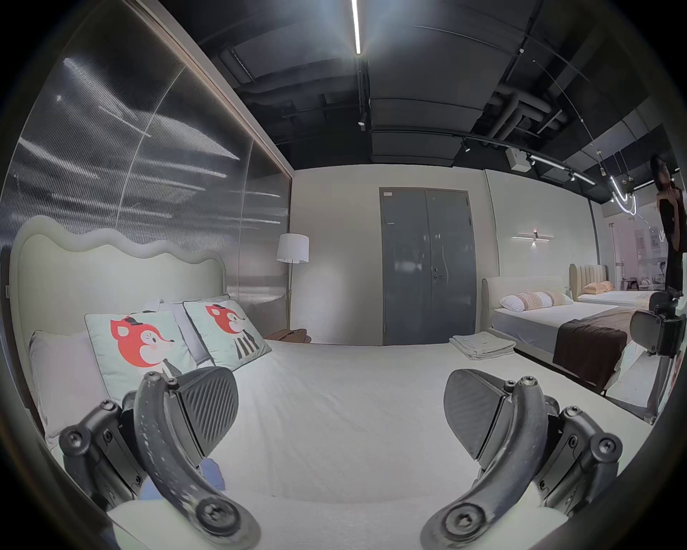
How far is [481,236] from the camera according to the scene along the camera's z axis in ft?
8.691

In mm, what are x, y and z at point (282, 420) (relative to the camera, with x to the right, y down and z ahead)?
(-185, 435, 491)

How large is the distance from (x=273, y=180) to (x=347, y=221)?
1.214 meters

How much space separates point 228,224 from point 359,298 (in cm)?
192.7

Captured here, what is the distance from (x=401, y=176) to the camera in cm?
284.1

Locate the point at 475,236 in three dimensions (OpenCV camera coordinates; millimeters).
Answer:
(2015, -593, 2663)

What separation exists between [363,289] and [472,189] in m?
2.409

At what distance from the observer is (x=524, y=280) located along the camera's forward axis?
2314 millimetres

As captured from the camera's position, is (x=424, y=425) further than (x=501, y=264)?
No

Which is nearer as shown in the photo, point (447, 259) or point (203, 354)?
point (203, 354)

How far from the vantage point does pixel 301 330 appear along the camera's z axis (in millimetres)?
1949

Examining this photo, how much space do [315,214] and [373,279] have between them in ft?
4.281

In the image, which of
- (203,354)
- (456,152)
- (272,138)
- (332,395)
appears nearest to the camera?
(332,395)

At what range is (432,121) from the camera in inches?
72.41

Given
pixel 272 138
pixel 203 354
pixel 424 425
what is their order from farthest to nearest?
pixel 272 138 > pixel 203 354 > pixel 424 425

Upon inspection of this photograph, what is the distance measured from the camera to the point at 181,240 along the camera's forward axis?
1.044 meters

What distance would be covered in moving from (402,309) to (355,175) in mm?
2147

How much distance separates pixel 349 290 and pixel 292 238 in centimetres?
114.4

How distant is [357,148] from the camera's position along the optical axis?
116.06 inches

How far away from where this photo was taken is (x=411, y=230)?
2.797 m

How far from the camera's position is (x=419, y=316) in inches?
107.71

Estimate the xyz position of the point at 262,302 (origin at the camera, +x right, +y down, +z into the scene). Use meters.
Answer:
(-0.915, 0.304, 2.154)

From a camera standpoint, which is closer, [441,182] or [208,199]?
[208,199]
